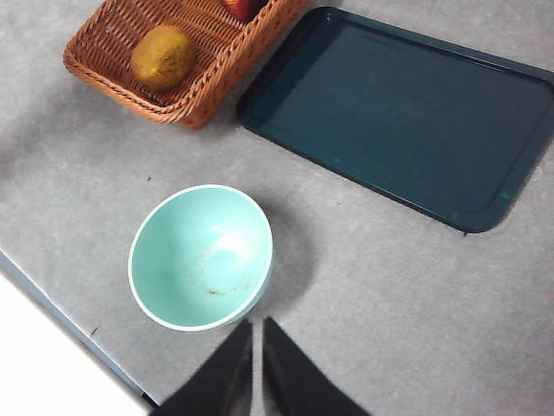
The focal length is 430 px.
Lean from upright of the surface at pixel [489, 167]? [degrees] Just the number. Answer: 90
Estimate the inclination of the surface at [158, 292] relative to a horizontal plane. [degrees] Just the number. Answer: 68
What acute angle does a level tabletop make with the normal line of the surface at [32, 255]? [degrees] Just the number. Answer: 90
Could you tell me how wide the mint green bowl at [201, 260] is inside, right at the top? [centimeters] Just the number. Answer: 11
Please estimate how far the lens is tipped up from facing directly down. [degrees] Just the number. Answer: 28
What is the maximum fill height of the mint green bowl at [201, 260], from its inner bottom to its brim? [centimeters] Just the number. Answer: 5
